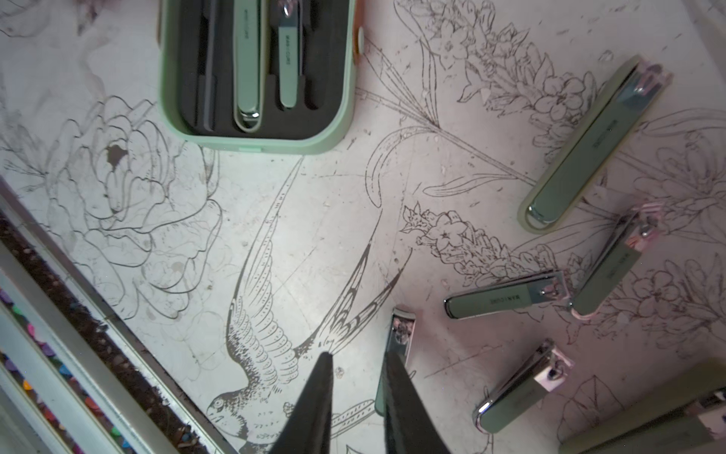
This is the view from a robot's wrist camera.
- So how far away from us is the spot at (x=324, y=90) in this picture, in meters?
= 0.140
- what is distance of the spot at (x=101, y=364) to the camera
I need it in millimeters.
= 169
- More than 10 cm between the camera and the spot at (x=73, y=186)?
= Yep.
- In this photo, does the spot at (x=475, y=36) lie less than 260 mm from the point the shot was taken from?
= Yep.
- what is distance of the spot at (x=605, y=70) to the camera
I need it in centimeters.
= 12.7
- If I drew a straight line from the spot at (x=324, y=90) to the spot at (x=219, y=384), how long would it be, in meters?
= 0.173
